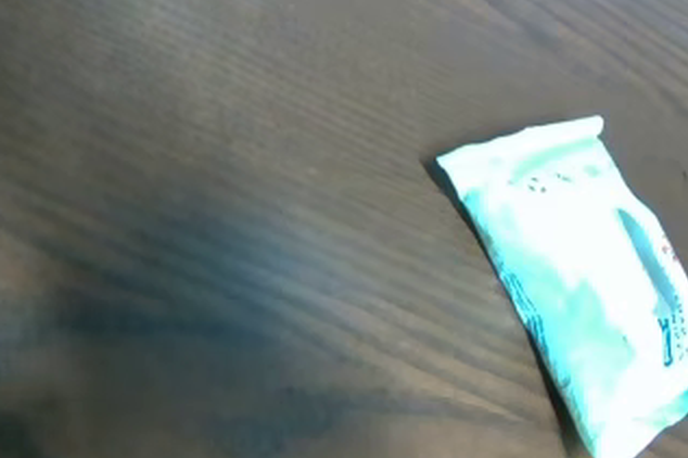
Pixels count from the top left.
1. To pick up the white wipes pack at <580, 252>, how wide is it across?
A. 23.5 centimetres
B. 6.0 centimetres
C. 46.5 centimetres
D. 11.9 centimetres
B.
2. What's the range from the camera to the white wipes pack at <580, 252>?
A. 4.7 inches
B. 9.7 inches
B.
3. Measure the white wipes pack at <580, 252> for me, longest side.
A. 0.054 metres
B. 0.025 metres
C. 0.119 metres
C.
